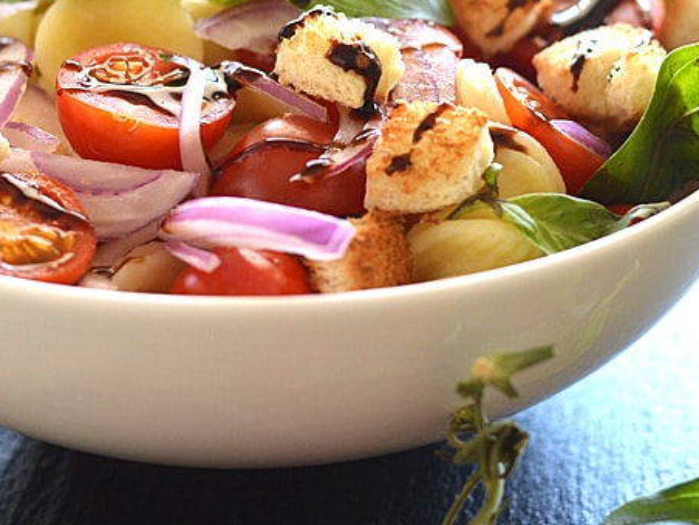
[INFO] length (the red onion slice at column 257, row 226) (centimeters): 3.6
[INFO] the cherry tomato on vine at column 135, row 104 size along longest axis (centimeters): 3.6
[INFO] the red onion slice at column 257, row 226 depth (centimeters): 42.0
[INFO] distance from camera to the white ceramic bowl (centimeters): 40.0
